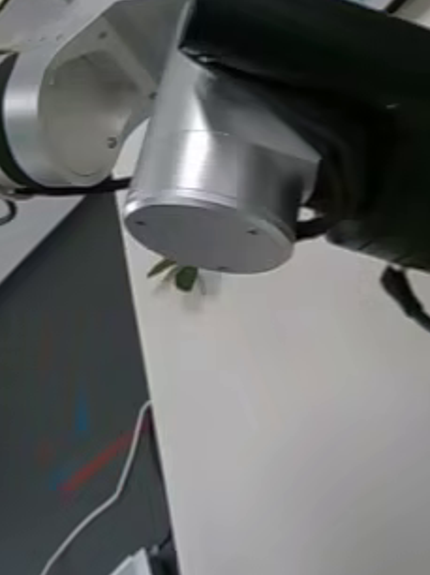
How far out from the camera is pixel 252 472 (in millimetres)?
517

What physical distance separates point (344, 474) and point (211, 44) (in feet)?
1.001

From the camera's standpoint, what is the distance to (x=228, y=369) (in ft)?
1.918

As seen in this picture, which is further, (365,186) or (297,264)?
(297,264)

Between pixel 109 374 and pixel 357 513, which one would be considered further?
pixel 109 374

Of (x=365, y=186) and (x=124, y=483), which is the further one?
(x=124, y=483)

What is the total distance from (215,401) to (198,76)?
356 mm

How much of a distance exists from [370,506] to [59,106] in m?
0.286

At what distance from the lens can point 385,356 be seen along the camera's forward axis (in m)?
0.480

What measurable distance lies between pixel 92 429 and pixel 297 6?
6.290 feet

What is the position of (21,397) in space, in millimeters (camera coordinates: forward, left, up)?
(2430, 625, -349)

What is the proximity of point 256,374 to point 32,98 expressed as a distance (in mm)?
318

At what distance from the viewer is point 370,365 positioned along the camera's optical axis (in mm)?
486

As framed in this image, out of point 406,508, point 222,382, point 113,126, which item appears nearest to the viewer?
point 113,126

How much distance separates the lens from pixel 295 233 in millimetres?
285

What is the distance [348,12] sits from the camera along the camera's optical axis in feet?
0.795

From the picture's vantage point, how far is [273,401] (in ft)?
1.755

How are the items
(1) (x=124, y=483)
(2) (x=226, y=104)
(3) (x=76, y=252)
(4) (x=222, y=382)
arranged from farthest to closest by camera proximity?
(3) (x=76, y=252) → (1) (x=124, y=483) → (4) (x=222, y=382) → (2) (x=226, y=104)

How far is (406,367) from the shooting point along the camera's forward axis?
0.464 metres

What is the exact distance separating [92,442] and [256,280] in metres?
1.520

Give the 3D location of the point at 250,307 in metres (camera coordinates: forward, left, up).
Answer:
(0.602, -0.028, -0.014)

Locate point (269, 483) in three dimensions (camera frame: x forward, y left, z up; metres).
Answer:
(0.500, -0.035, -0.126)

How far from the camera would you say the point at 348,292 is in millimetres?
531
